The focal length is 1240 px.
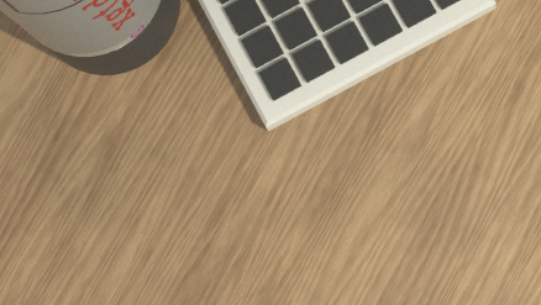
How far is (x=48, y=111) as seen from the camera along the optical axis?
647 mm

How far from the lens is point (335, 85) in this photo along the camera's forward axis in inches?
24.22

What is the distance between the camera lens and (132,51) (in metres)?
0.618

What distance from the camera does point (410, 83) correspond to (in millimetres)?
624

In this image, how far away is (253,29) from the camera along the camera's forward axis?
0.625 metres

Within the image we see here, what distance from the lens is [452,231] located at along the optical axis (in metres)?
0.609

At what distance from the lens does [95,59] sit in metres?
0.613
